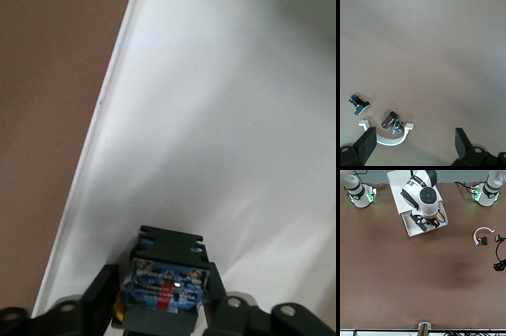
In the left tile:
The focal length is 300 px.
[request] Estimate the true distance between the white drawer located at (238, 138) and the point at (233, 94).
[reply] 2.1 cm.
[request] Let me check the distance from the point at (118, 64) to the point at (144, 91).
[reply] 1.5 cm.
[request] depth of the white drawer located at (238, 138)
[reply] 14.3 cm.
